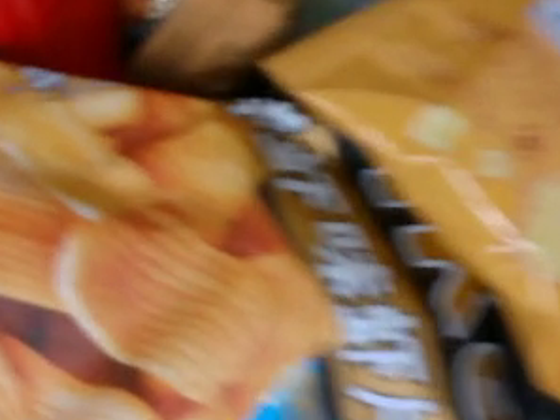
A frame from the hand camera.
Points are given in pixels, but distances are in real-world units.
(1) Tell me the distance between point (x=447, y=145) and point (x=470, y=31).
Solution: roughly 28mm
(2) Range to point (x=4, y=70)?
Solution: roughly 240mm
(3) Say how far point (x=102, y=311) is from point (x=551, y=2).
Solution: roughly 114mm
